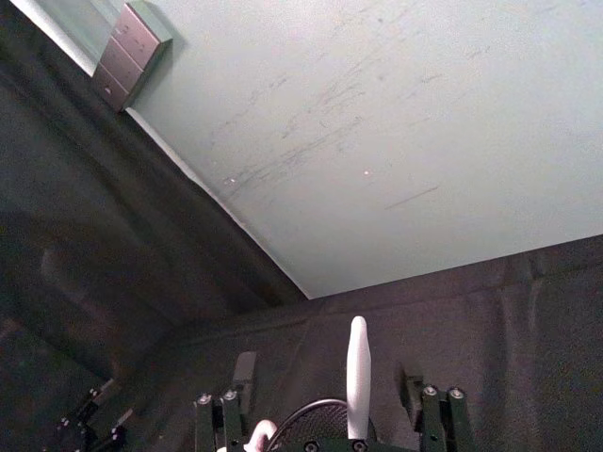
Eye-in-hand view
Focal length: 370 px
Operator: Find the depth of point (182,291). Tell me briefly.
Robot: Looking through the camera, point (182,291) is about 999 millimeters away.
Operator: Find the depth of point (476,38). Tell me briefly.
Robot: Looking through the camera, point (476,38) is about 540 millimeters away.
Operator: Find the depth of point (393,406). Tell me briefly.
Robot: Looking through the camera, point (393,406) is about 336 millimeters away.
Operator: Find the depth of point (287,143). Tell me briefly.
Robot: Looking through the camera, point (287,143) is about 798 millimeters away.
